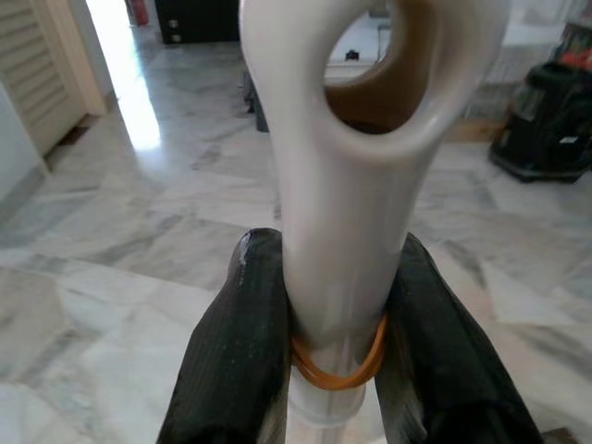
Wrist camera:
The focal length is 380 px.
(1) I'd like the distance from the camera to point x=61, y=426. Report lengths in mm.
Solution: 791 millimeters
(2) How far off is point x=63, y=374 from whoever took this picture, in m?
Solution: 0.868 meters
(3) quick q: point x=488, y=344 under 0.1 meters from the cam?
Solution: yes
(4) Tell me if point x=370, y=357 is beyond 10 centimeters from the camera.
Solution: no
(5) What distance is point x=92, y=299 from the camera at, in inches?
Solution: 40.8 inches
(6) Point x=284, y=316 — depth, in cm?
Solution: 6.6 centimeters
